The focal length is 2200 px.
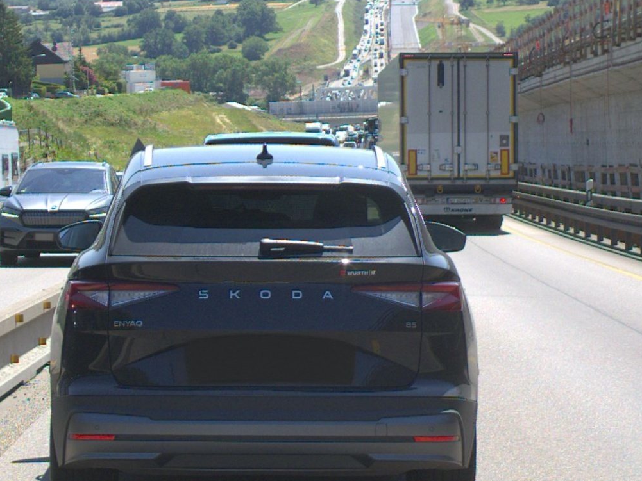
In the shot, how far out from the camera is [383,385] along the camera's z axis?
27.9 ft

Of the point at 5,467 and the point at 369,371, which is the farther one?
the point at 5,467

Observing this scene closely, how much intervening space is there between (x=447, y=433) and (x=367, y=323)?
524 mm

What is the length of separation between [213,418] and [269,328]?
1.30 ft

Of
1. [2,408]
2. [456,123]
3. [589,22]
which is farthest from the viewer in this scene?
[589,22]

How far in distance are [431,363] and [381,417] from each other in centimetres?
28

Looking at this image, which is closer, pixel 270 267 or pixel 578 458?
pixel 270 267

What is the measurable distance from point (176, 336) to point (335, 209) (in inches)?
34.5

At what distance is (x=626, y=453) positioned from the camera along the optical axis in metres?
11.7

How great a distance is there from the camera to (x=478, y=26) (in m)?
47.9

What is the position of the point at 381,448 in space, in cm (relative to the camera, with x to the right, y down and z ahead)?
(23, 79, 841)

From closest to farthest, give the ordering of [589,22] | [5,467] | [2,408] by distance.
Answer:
1. [5,467]
2. [2,408]
3. [589,22]

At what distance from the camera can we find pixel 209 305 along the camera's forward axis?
8.46 metres

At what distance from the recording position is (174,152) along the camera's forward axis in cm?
1003

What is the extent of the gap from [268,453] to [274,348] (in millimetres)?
406

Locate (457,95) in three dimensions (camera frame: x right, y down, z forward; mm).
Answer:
(2970, -3144, 47876)

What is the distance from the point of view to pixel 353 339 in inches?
333

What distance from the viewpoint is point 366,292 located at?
8413 mm

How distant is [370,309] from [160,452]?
3.20 ft

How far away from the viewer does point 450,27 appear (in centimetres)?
4780

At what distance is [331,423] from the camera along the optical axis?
27.6 ft

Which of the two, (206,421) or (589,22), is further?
(589,22)

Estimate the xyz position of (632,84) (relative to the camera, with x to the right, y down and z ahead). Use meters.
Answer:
(9.07, -4.52, 64.28)
